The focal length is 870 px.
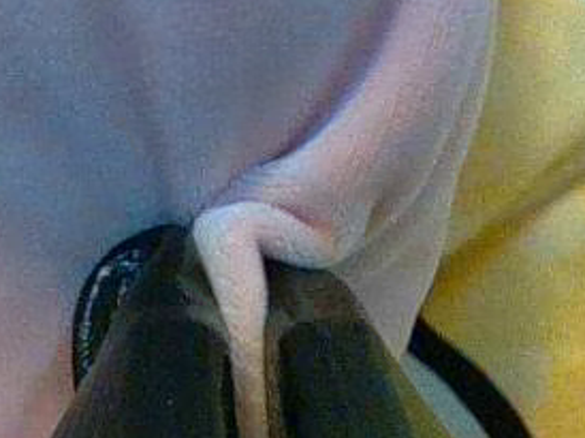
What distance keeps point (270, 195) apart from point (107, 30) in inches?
0.95

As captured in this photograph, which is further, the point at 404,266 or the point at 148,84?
the point at 404,266

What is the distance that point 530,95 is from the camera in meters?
0.115

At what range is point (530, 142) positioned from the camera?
0.386 ft

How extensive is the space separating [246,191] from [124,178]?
0.53 inches

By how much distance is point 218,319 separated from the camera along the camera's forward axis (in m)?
0.078

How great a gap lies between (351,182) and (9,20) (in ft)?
0.137

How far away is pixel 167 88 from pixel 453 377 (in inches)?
2.70

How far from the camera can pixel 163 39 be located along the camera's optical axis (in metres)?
0.090

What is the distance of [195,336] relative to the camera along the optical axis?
0.237ft

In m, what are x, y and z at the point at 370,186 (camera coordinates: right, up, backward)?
(0.009, 0.004, -0.104)

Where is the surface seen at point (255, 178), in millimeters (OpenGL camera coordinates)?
(-4, 4, -94)

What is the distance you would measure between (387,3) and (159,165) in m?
0.031

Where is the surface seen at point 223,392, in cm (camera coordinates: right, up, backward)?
(-0.6, -1.4, -6.9)

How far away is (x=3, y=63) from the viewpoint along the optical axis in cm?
8.6

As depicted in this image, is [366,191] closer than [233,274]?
No

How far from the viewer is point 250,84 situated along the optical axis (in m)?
0.096

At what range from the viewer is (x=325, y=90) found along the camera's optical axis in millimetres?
101

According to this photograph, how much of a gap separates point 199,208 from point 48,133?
0.018 meters

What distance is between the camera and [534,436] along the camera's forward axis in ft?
0.469
